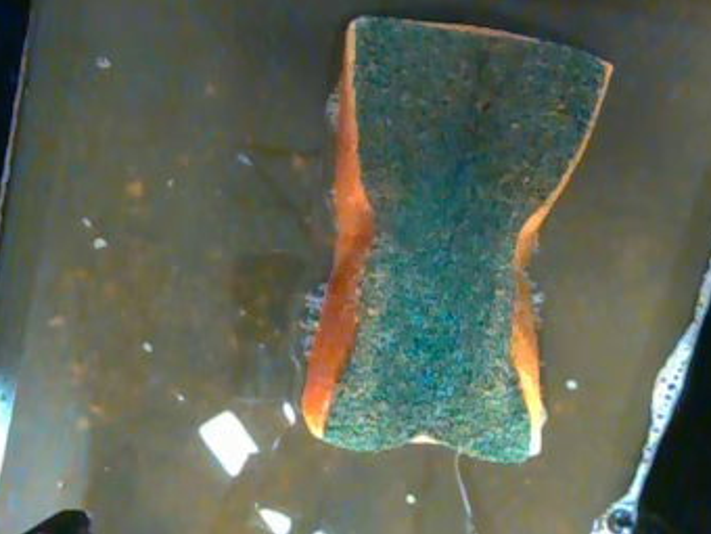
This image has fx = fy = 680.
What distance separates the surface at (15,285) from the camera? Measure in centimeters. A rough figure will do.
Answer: Somewhere near 17 cm.
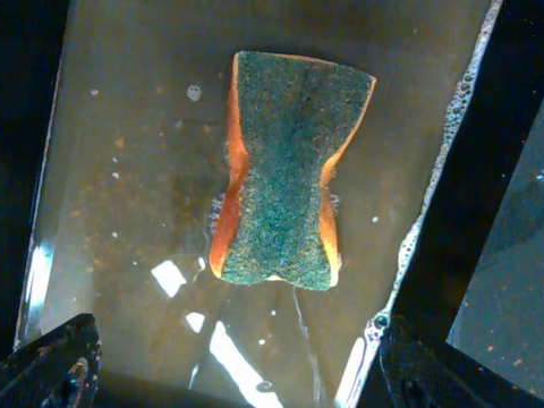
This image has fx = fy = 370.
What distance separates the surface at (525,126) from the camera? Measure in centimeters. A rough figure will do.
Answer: Somewhere near 14 cm.
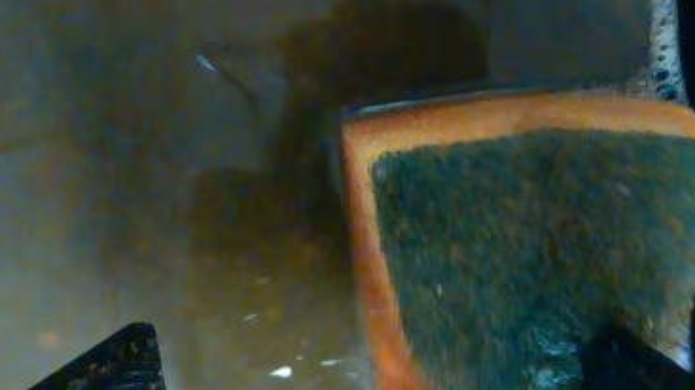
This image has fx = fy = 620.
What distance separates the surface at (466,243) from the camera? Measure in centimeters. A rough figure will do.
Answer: Somewhere near 8 cm.
